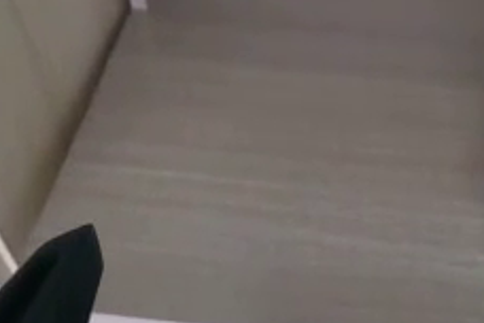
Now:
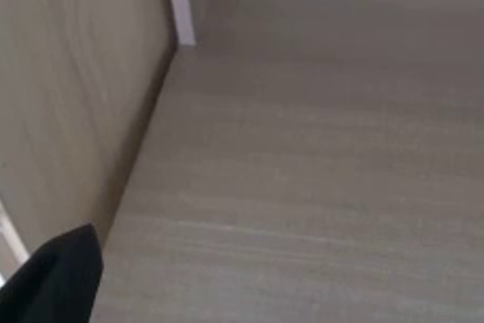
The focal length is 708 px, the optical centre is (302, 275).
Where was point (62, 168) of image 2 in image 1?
[9, 113]
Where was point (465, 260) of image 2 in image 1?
[391, 201]
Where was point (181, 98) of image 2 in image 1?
[131, 58]
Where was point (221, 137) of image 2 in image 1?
[167, 92]
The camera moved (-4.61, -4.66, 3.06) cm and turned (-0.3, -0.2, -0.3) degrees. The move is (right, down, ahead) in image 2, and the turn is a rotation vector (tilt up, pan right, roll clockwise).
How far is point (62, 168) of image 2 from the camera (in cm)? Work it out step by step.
In image 1: (9, 113)
Lens distortion: small
With the camera's turn undone = (9, 113) rotated by (0.3, 0.2, 0.3) degrees = (12, 108)
Disparity in y = 108 − 168 = -60 px
Pixels from centre = 108 − 275 = -167 px
Depth = (focal length × move down − pixels from centre × move ahead) ÷ disparity = (708 × (-4.66) − (-167) × 3.06) ÷ (-60) = (-3299.28 − (-511.02)) ÷ (-60) = -2788.26 ÷ (-60) = 46.5 cm
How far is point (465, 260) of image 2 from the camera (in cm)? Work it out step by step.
In image 1: (391, 201)
Lens distortion: small
With the camera's turn undone = (391, 201) rotated by (0.3, 0.2, 0.3) degrees = (394, 198)
Disparity in x = 394 − 465 = -71 px
Pixels from centre = 394 − 302 = 92 px
Depth = (focal length × move right − pixels from centre × move ahead) ÷ disparity = (708 × (-4.61) − 92 × 3.06) ÷ (-71) = (-3263.88 − 281.52) ÷ (-71) = -3545.4 ÷ (-71) = 49.9 cm
